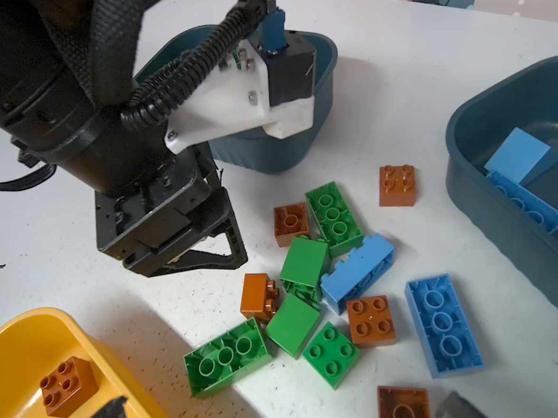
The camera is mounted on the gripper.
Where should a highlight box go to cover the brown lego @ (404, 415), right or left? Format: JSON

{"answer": "right"}

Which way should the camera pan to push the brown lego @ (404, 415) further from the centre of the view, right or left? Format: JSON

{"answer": "left"}

